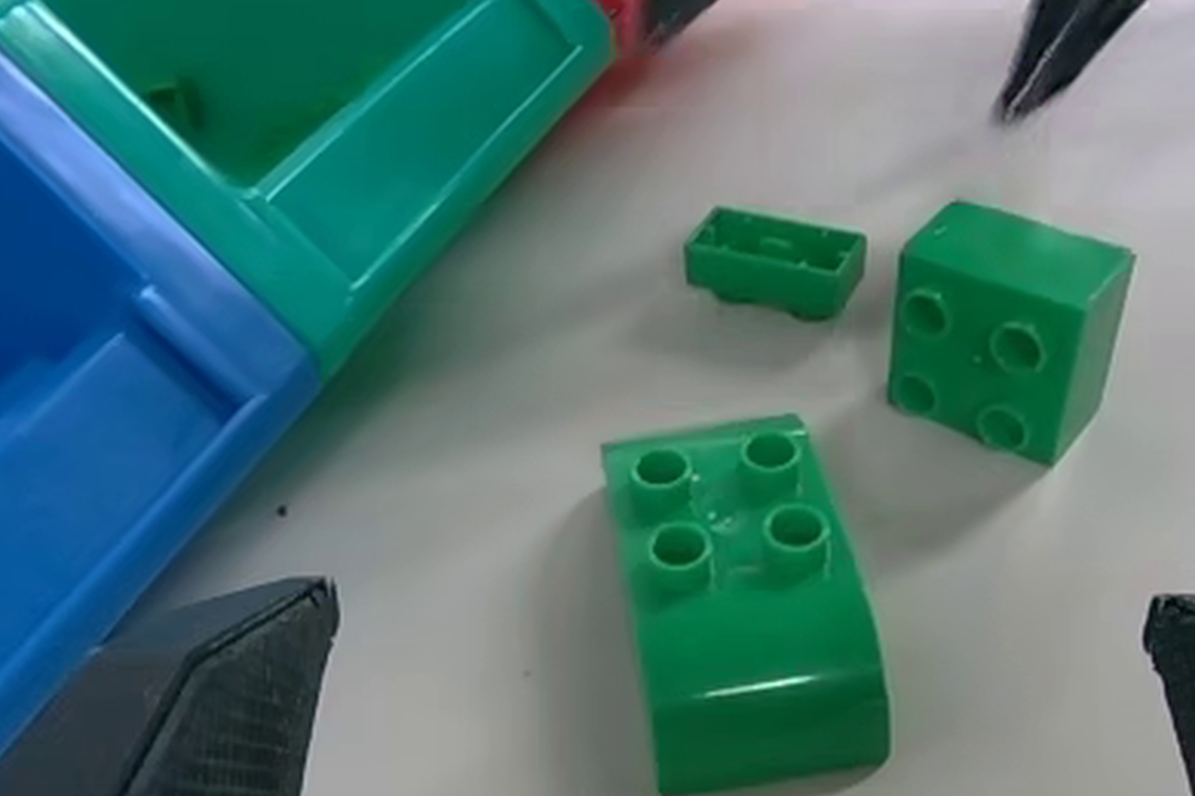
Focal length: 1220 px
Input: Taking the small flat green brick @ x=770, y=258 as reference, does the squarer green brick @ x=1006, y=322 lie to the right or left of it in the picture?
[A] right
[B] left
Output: [A]
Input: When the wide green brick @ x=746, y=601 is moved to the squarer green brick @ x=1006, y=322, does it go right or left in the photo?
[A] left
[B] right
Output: [B]
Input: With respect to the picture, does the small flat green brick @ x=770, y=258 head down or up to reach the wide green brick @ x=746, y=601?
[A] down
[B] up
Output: [A]
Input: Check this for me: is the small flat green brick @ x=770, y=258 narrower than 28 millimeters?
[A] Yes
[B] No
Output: [A]
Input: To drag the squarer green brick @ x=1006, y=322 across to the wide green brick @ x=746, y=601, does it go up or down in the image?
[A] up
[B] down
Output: [B]
